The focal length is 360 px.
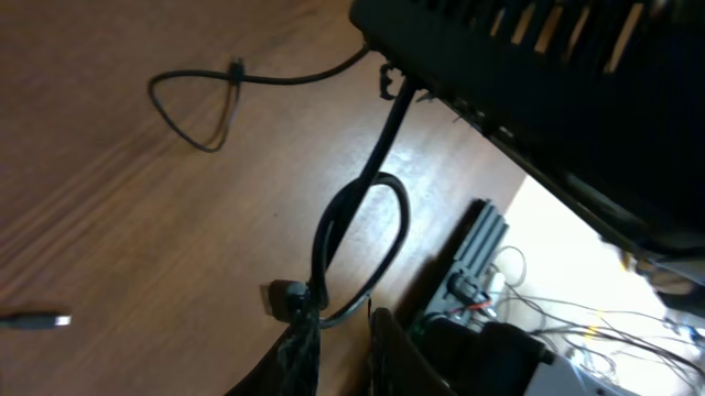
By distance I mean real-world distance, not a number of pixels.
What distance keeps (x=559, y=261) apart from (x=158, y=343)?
2.329 m

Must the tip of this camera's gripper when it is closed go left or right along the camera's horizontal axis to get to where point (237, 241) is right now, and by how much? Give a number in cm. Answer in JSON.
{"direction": "left", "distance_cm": 10.8}

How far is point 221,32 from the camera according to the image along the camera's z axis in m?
0.324

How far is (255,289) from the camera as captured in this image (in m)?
0.347

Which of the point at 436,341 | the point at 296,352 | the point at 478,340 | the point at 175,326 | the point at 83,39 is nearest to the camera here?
the point at 296,352

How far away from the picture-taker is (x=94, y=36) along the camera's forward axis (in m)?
0.276

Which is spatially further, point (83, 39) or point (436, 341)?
point (436, 341)

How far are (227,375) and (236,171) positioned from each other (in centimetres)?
19.3

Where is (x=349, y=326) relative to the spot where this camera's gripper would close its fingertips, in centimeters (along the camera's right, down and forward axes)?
(-0.3, 11.0, 30.8)

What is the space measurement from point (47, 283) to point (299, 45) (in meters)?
0.296

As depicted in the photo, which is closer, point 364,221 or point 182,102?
point 182,102

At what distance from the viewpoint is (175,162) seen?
12.12 inches

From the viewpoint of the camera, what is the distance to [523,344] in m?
0.314

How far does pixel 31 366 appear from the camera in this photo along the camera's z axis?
0.863 feet

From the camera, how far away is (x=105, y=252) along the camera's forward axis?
284 mm

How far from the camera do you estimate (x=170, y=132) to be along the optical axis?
30.5 centimetres

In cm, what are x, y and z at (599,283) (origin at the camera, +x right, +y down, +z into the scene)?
(166.8, 57.3, 239.6)

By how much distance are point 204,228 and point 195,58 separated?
150mm

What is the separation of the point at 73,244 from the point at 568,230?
97.06 inches

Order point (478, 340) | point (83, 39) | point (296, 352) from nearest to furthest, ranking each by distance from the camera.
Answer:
point (296, 352)
point (83, 39)
point (478, 340)

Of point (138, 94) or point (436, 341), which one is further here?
point (436, 341)

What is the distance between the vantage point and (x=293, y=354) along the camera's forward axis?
2.70 inches

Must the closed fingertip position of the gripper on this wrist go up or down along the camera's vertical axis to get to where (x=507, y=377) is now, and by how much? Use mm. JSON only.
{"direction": "down", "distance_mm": 119}

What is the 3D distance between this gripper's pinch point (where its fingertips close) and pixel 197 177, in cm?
26.6

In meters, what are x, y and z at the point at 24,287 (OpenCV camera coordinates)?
(-0.241, 0.065, 0.260)

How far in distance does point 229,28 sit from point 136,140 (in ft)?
0.432

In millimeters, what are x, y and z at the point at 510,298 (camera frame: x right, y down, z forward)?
(846, 538, 1913)
